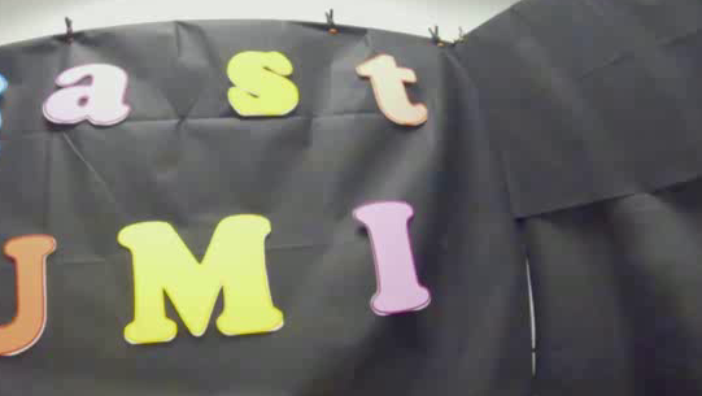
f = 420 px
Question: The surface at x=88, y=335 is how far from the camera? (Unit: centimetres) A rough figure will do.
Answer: Roughly 67 cm from the viewpoint.

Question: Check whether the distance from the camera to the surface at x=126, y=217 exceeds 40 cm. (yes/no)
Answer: yes

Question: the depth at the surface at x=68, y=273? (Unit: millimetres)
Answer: 707 mm from the camera.

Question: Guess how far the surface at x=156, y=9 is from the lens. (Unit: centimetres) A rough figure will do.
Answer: Approximately 109 cm.

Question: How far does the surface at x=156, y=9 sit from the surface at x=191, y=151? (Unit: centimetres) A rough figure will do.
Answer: My estimate is 63 cm.

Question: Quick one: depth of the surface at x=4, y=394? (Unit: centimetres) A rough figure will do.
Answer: 53 cm from the camera.

